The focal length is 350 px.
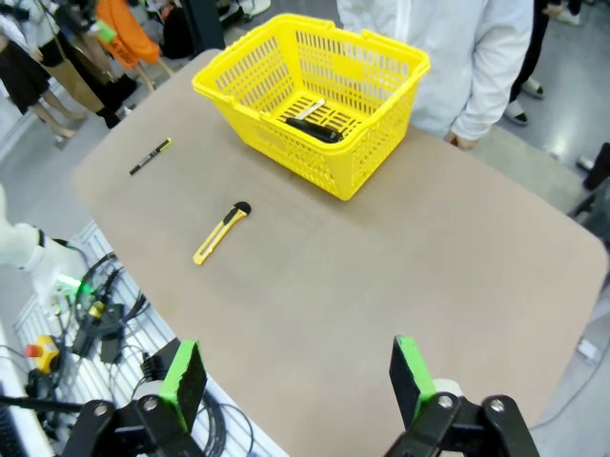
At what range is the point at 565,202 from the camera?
145.6 cm

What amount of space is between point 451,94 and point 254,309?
60.6cm

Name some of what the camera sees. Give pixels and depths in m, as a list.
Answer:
- basket [391,57]: 0.516 m

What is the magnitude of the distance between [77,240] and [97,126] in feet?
7.29

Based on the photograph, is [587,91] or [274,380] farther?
[587,91]

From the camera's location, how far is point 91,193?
772 millimetres

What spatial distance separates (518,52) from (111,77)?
2.92 meters

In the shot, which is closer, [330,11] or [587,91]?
[587,91]

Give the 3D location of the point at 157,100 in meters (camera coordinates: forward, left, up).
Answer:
(0.887, 0.425, 0.394)

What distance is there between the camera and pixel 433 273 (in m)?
0.51

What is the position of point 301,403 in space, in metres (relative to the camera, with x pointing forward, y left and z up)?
(0.466, 0.005, -0.243)

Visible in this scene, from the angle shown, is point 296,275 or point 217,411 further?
point 217,411

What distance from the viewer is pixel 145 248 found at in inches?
25.69

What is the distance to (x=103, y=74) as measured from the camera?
2.23 m

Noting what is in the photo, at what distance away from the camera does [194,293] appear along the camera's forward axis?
0.58 m

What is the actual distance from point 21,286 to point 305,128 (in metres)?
2.47

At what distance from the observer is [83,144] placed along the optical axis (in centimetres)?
249.0

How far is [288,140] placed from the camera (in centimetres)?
50.5
